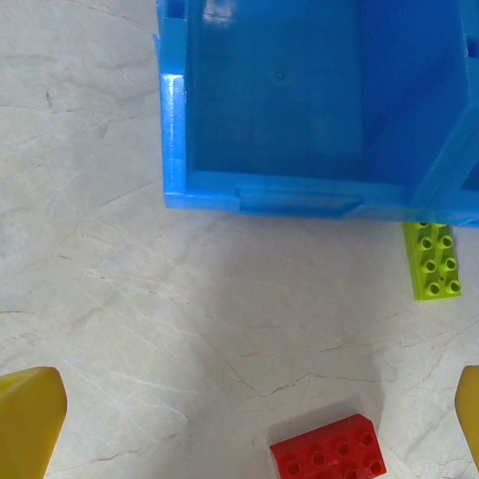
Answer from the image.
1. Alignment to the red lego near (340, 449), two components please: lateral and vertical. (in meters) Round it. Count left and down as positive.
-0.05, 0.14
2. left or right of the jaws: the green lego near (429, 241)
right
3. How far in the gripper's pointing direction does the red lego near (340, 449) lie beyond the fingertips, in meters? Round it.
0.09
